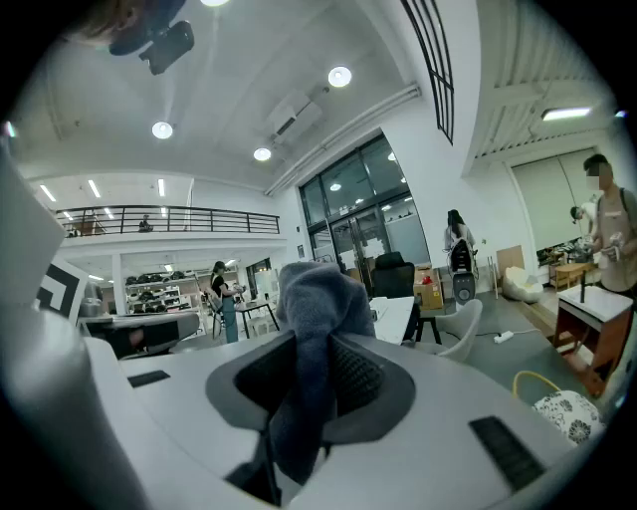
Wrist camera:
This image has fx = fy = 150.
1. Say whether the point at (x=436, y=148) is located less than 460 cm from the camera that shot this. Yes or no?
Yes
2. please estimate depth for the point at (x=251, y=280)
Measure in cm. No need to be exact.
717 cm
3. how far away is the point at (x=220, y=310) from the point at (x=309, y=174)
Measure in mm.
4875 mm
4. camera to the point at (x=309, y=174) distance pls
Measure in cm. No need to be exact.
490 cm
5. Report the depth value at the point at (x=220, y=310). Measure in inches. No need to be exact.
85 in
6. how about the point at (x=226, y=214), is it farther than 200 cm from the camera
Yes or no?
Yes
